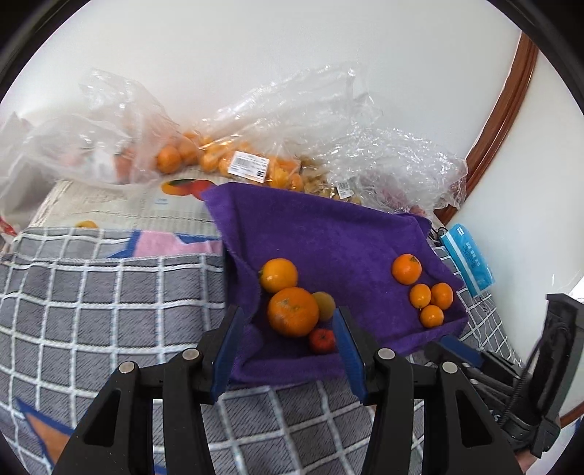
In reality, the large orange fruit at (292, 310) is four centimetres wide.
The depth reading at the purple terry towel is twenty-nine centimetres.
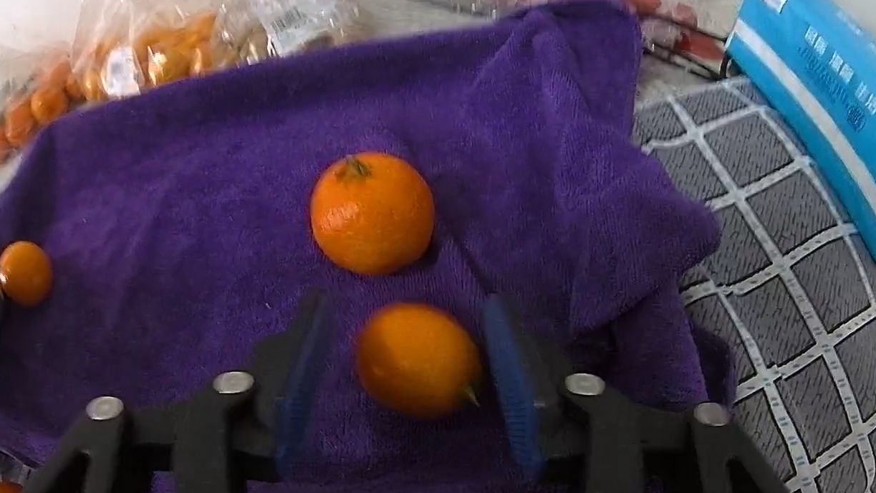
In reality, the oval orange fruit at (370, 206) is four centimetres wide.
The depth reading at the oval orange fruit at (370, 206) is fourteen centimetres.
